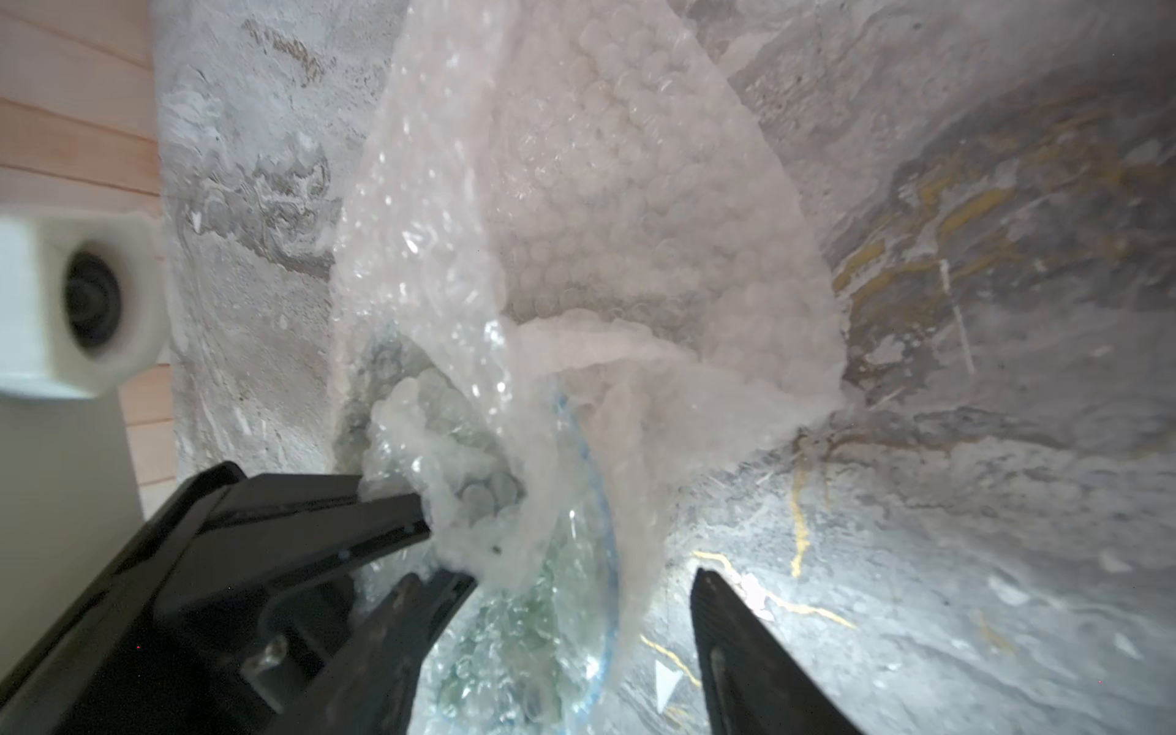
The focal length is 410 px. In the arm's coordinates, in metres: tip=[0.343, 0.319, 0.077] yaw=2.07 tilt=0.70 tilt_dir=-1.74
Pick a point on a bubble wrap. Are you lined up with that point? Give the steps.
Bubble wrap: at (573, 243)
Spot straight below the gripper: (664, 505)
Error right in the picture ≈ -0.038 m
Error up in the picture ≈ 0.090 m
Picture right, in the arm's axes = (cos(yaw), sin(yaw)) = (cos(2.07), sin(2.07)) = (-0.479, 0.878)
Picture up, in the arm's axes = (-sin(yaw), cos(yaw)) = (-0.878, -0.479)
Move = error right × picture right + error up × picture up = -0.038 × (-0.479, 0.878) + 0.090 × (-0.878, -0.479) = (-0.061, -0.076) m
Target = tip + move = (0.343, 0.319) + (-0.061, -0.076) = (0.282, 0.243) m
Distance to move = √((-0.061)² + (-0.076)²) = 0.097 m
Lined up (within 0.02 m)? 0.097 ≥ 0.02, so no
